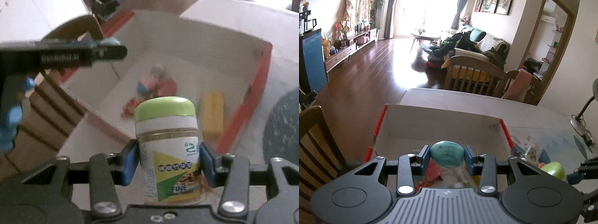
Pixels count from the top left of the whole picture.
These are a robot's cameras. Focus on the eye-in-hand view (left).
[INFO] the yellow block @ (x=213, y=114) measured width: 3.2 cm
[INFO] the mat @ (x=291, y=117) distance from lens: 32.0 cm
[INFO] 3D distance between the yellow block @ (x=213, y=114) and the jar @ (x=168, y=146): 20.7 cm
